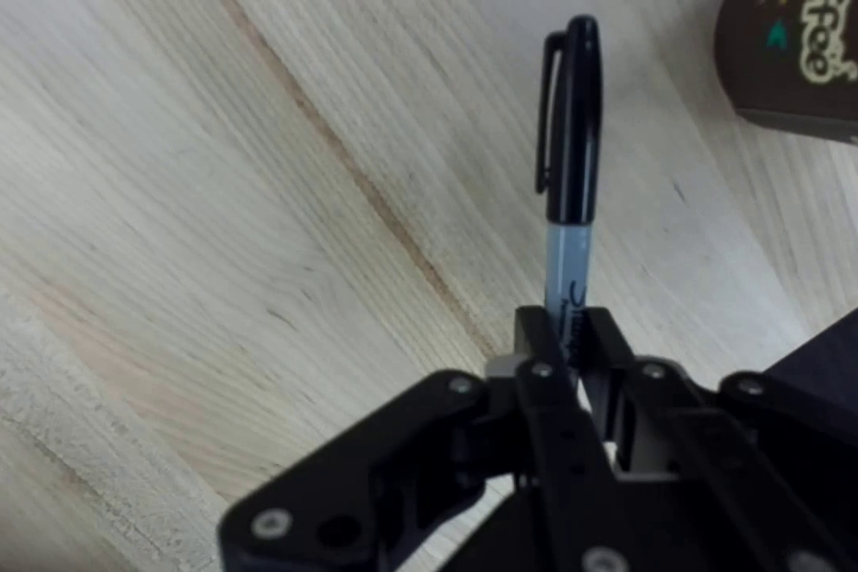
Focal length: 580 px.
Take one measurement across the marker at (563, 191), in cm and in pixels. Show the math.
True size ~ 1.7 cm
Edges: (536, 190), (596, 193)
Apparent size = sqrt((596 - 536)**2 + (193 - 190)**2) = 60 px
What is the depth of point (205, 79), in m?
0.176
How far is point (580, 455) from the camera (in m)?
0.093
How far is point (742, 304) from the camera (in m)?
0.218
